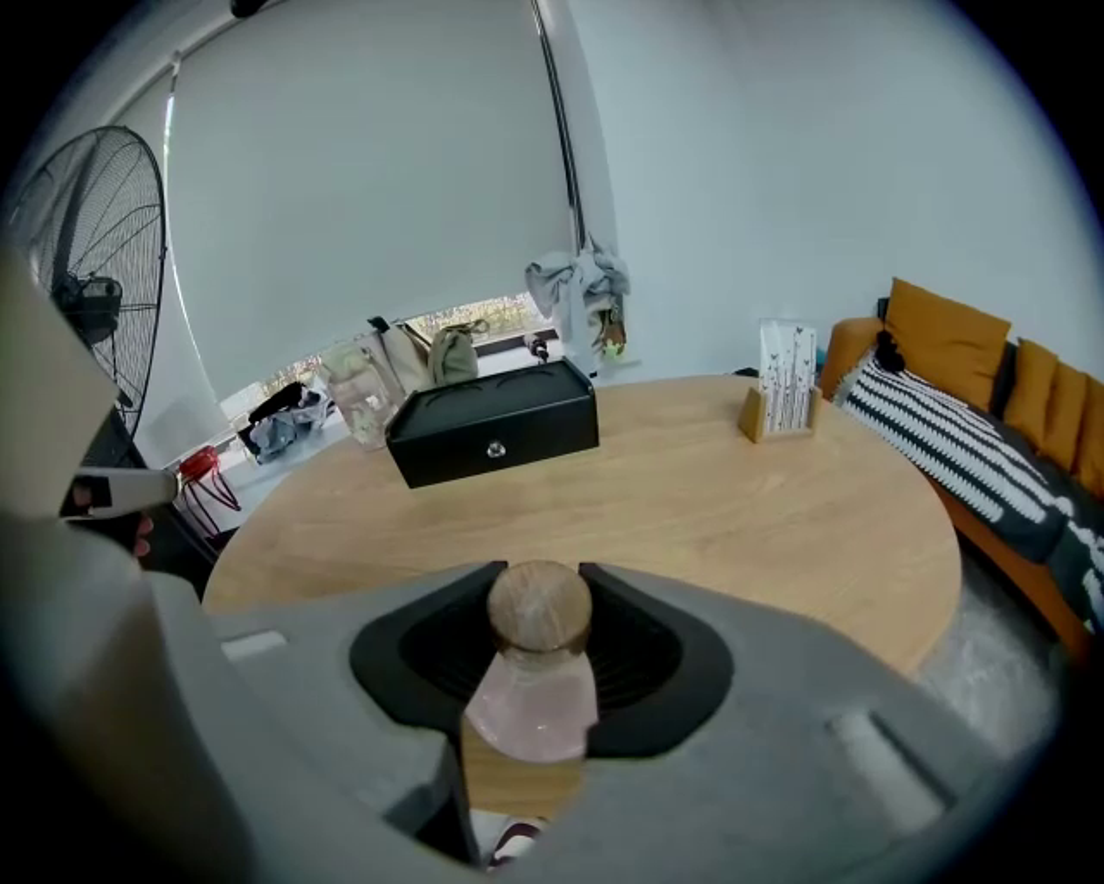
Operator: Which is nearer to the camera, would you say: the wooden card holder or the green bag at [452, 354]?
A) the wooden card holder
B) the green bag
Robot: A
